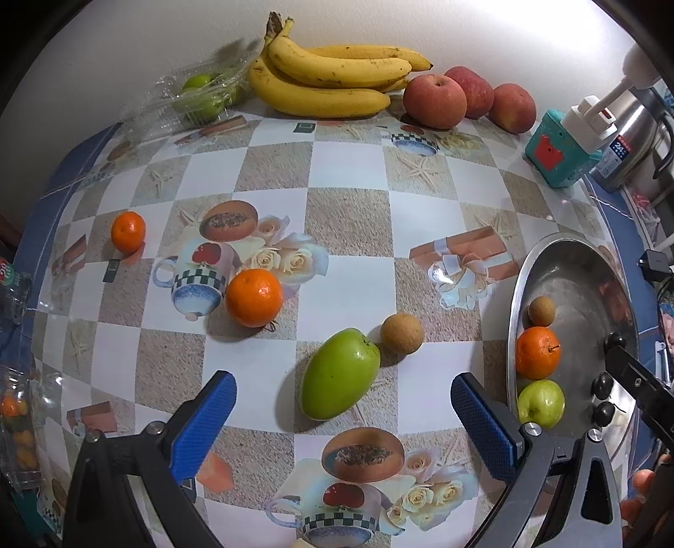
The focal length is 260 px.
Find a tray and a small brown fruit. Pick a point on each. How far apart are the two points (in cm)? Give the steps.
Tray: pixel (516, 295), depth ≈ 14.5 cm
Small brown fruit: pixel (401, 333), depth ≈ 14.6 cm
Offset across the image ≈ 8.6 cm
Depth offset = 14.6 − 14.5 = 0.1 cm
Total distance = √(offset across the image² + depth offset²) = √(8.6² + 0.1²) = 8.6 cm
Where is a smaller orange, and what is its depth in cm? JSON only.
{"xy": [127, 231], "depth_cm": 16.1}
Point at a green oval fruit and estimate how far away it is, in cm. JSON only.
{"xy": [339, 374], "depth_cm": 12.9}
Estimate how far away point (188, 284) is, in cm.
17.4
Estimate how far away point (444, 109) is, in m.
0.204
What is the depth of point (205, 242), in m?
0.186
